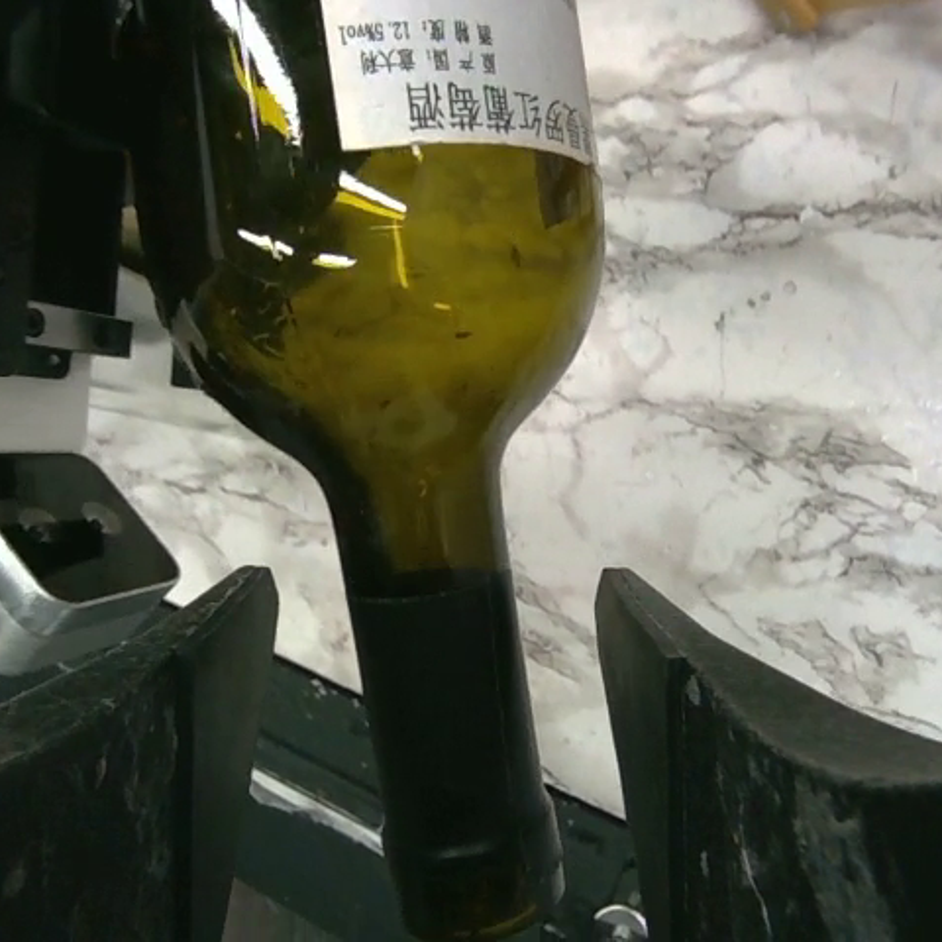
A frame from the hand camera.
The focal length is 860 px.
**How far left or right of the fingertips is the bottle?**
8 mm left

**Given the gripper's current pointing direction, how far ahead of the fingertips is the bottle?**
16 mm

**Distance of the label from the gripper fingertips?
1) 43 mm
2) 82 mm**
2) 82 mm

